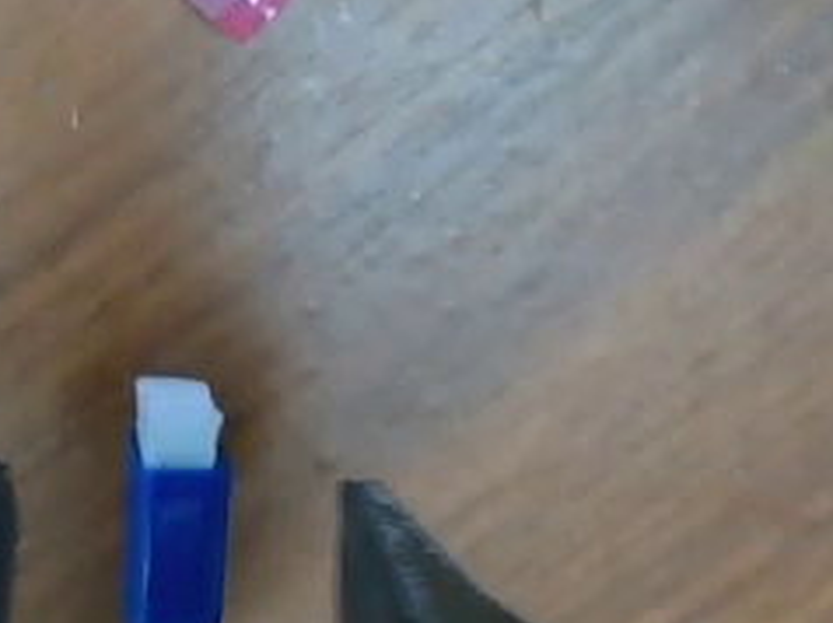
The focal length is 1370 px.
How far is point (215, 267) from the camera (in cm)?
17.1
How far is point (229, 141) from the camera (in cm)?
16.6
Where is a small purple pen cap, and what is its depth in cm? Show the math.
Pixel: (180, 474)
Edge pixels: (131, 535), (229, 535)
Apparent size = 229 - 131 = 98 px
Real size ≈ 1.2 cm
Depth = focal length × real size / apparent size = 1370 × 1.2 / 98 = 16.8 cm
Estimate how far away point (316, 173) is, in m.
0.17
